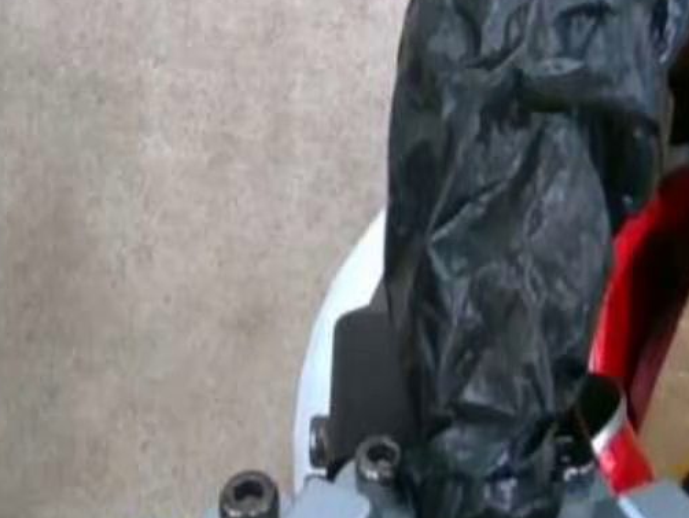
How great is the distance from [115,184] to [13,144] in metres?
0.09

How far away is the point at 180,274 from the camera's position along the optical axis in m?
0.56

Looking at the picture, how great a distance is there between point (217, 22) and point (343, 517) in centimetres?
62.6

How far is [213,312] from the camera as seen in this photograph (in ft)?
1.83

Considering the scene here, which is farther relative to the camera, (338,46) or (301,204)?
(338,46)

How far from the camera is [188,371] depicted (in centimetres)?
53.6

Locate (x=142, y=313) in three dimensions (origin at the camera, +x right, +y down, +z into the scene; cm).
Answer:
(-16.3, 3.4, 54.6)

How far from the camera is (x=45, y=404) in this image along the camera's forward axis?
50.5cm

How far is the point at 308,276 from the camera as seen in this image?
586mm

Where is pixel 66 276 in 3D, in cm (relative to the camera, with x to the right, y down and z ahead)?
(-22.3, 1.1, 54.6)

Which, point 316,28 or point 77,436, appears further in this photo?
point 316,28

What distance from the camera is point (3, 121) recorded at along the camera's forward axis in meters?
0.59

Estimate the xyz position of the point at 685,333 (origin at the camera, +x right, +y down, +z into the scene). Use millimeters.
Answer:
(84, 14, 162)

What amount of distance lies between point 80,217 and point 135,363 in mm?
110

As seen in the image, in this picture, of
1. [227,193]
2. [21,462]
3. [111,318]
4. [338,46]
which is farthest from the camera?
[338,46]

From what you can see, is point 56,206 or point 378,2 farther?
point 378,2

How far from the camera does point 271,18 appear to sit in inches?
26.93

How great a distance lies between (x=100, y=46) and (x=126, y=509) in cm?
32.5

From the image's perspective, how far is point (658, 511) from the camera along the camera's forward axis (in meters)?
0.08

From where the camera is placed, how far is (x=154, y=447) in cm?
50.9

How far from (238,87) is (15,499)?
330 mm

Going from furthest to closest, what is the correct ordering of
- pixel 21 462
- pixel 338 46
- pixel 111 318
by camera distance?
pixel 338 46, pixel 111 318, pixel 21 462
